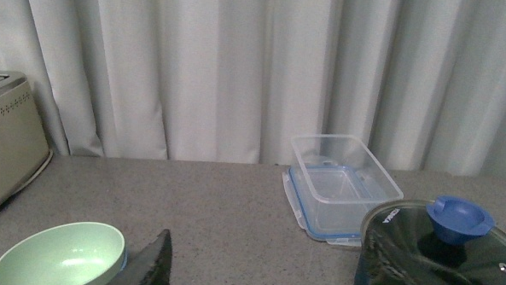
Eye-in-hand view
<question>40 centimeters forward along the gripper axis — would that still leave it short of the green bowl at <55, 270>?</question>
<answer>no</answer>
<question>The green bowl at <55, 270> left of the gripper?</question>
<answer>yes</answer>
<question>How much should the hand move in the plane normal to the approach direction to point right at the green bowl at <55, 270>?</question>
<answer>23.0 centimeters to the left; 25.8 centimeters down</answer>
